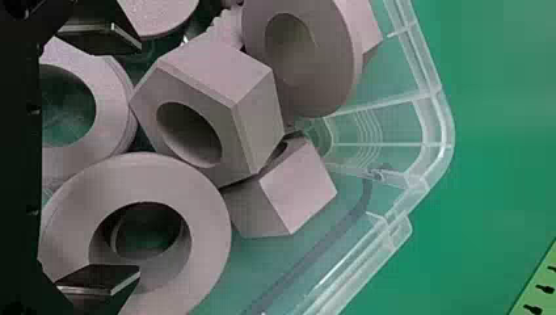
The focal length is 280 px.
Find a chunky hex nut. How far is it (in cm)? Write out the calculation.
Location: (205, 106)
Edge pixels: (148, 72), (275, 145)
Size in the image = √((275 − 148)² + (145 − 72)²) = 146 px
Real size ≈ 8.9 cm
Distance = focal length × real size / size in the image = 280 × 8.9 / 146 = 17.1 cm
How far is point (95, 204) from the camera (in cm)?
13.9
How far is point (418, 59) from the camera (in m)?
0.190
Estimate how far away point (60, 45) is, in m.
0.170
